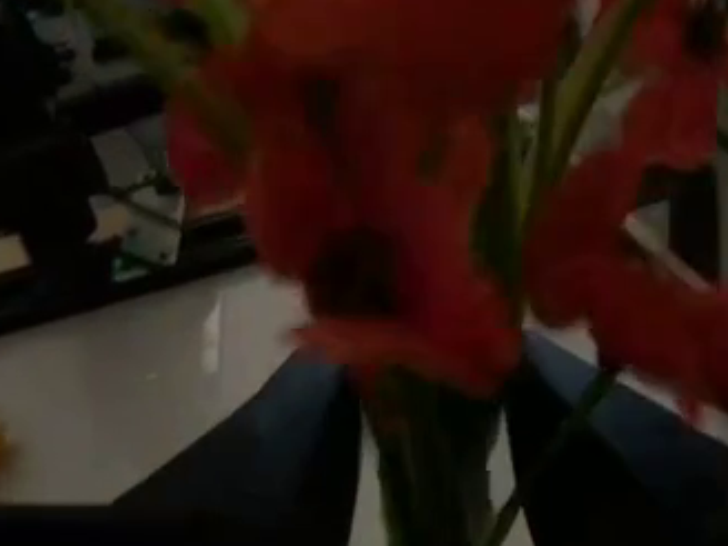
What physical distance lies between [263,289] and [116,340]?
10.9 centimetres

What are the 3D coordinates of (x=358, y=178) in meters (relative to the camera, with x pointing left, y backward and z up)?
(0.001, -0.081, 0.011)

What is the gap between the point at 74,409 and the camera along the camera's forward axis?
0.462 m

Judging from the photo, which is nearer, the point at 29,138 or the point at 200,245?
the point at 29,138

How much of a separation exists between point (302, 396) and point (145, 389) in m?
0.409

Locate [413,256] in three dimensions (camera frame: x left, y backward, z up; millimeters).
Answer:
(-6, -84, 2)

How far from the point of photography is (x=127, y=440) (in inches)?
16.84

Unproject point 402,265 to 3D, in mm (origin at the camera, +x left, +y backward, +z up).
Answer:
(-5, -85, 1)

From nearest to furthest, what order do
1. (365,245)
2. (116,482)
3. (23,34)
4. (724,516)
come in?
1. (724,516)
2. (365,245)
3. (116,482)
4. (23,34)

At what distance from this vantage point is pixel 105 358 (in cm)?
50.1

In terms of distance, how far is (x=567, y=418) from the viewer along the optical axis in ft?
0.276

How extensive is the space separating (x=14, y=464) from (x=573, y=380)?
1.397 feet

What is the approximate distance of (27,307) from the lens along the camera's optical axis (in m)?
0.555

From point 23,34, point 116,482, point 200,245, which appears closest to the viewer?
point 116,482

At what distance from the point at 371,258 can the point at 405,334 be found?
0.39 inches

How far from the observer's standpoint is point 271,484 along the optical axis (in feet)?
0.206

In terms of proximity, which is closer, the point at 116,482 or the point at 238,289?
the point at 116,482

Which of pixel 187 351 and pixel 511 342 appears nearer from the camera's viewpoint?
pixel 511 342

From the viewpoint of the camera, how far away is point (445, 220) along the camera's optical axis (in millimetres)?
83

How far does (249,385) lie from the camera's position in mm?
446

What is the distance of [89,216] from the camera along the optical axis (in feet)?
1.803

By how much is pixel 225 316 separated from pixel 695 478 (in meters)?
0.465

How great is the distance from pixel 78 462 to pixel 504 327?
0.390 metres
